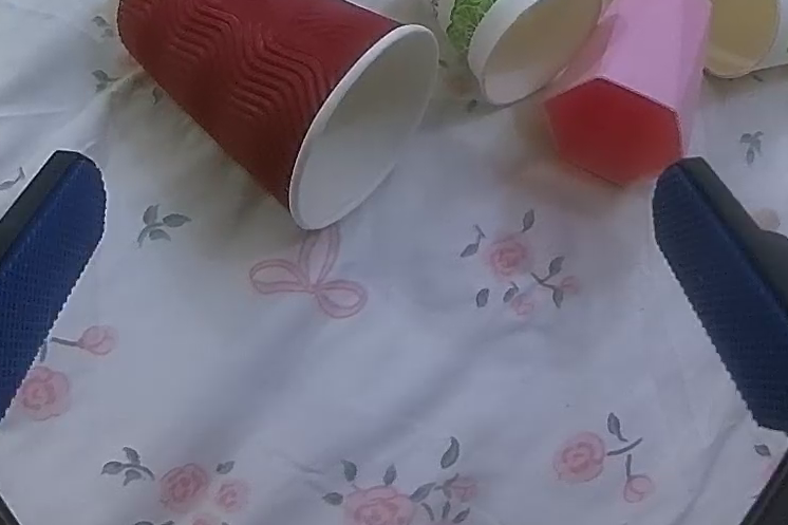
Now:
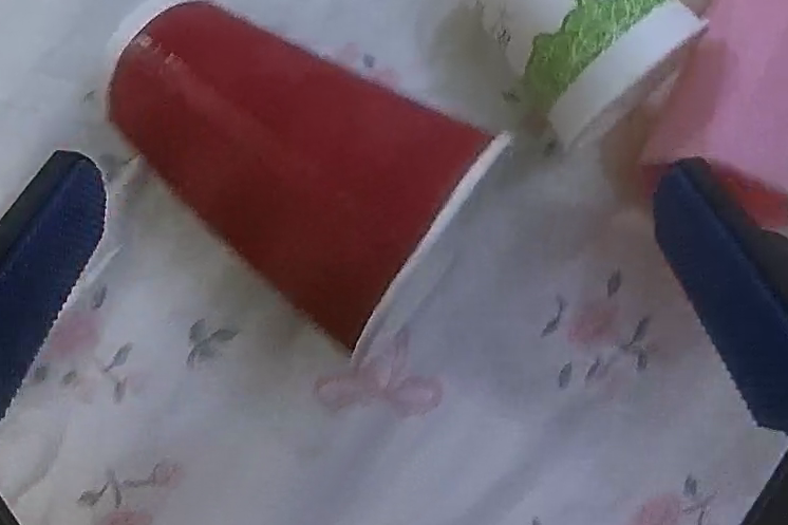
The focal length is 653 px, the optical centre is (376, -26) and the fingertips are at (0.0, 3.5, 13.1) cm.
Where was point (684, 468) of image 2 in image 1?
[605, 406]
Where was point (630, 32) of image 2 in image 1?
out of view
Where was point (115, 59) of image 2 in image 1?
out of view
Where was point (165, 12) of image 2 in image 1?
out of view
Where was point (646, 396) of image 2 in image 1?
[562, 330]
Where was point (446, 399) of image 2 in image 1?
[369, 305]
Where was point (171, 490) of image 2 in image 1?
[98, 357]
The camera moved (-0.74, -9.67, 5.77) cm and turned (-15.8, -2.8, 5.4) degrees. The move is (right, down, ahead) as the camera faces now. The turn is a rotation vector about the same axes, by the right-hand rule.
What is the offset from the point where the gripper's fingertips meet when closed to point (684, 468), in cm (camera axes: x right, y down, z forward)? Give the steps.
In image 1: (605, 406)
Lens distortion: too large to triangulate
Estimated depth: about 18.2 cm
Right of the camera: about 12.3 cm
Down from the camera: about 19.7 cm
From the fingertips = (right, down, depth) - fingertips = (12.3, 19.7, 18.2) - (0.0, 3.5, 13.1) = (12.3, 16.2, 5.1) cm
Is that point where the fingertips would close? no
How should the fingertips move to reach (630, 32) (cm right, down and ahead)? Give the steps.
In image 1: out of view, so can't triangulate
Estimated depth: about 19.6 cm
Right of the camera: about 8.1 cm
Down from the camera: about 1.8 cm
From the fingertips = (right, down, depth) - fingertips = (8.1, 1.8, 19.6) - (0.0, 3.5, 13.1) = (8.1, -1.7, 6.5) cm
Is that point where the fingertips would close? no
